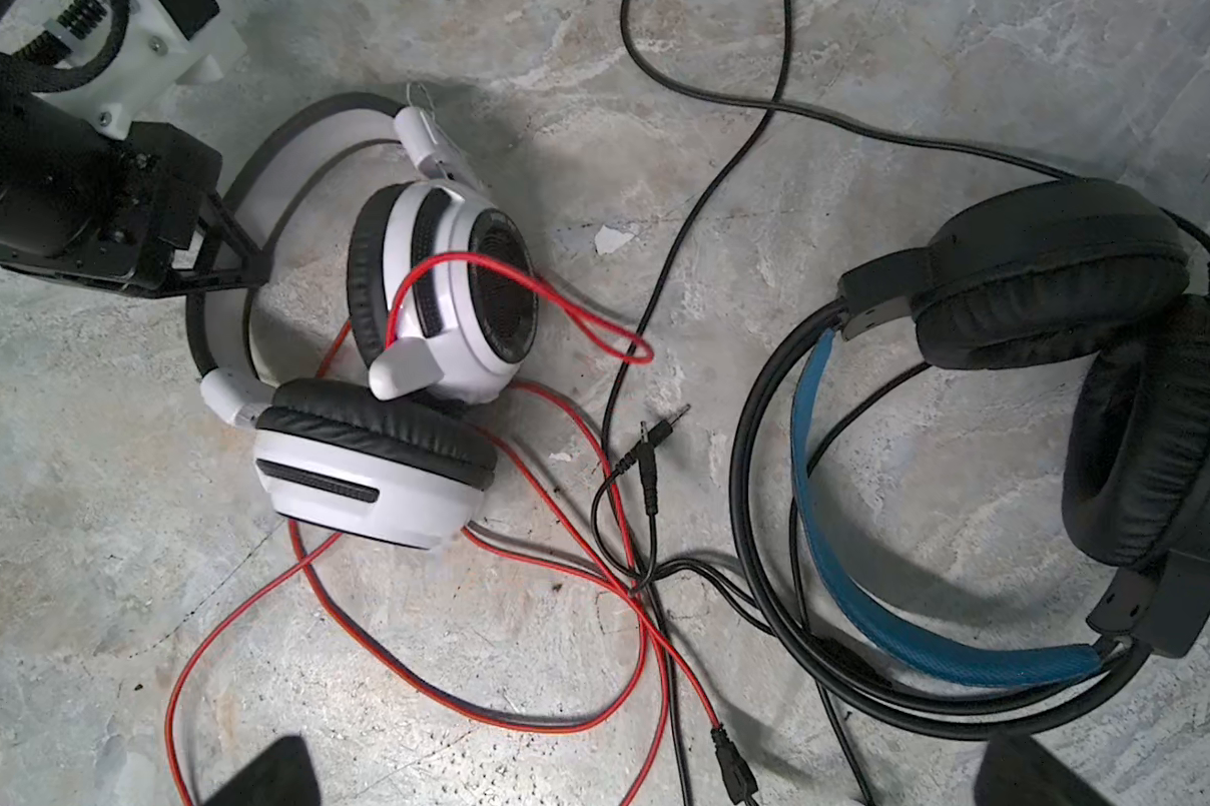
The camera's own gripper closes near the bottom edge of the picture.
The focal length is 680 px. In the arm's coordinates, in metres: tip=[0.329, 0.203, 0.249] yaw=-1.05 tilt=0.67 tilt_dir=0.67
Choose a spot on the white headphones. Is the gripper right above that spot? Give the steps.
White headphones: pixel (370, 465)
Going straight down, the gripper lands at: (699, 595)
Gap right in the picture ≈ -0.133 m
Gap up in the picture ≈ 0.056 m
Picture right, in the arm's axes = (cos(yaw), sin(yaw)) = (cos(-1.05), sin(-1.05)) = (0.498, -0.867)
Picture up, in the arm's axes = (-sin(yaw), cos(yaw)) = (0.867, 0.498)
Move = gap right · picture right + gap up · picture up = -0.133 · (0.498, -0.867) + 0.056 · (0.867, 0.498) = (-0.018, 0.143) m
New position = tip + move = (0.329, 0.203) + (-0.018, 0.143) = (0.311, 0.346) m
Length of the move = √((-0.018)² + 0.143²) = 0.144 m
Lined up (within 0.02 m)? 0.144 ≥ 0.02, so no
